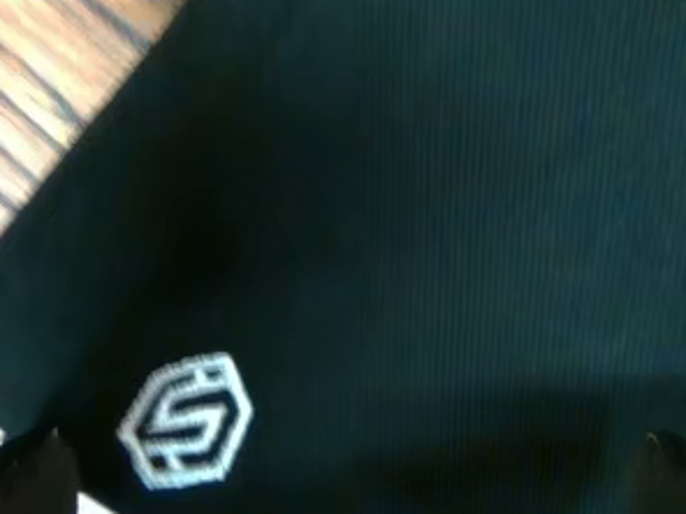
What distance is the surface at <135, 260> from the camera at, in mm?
The distance between the lens and the surface at <135, 260> is 105 millimetres.
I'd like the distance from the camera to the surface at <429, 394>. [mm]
The range from the camera to the surface at <429, 394> is 110 millimetres.
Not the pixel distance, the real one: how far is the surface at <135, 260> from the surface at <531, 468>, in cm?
Between the surface at <135, 260> and the surface at <531, 468>, the distance is 6.5 centimetres.
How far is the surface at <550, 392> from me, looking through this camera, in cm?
From the lens, the surface at <550, 392> is about 11.1 centimetres away.
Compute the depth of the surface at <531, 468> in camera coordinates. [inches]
The depth of the surface at <531, 468> is 4.5 inches.
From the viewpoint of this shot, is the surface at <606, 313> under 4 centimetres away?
No.
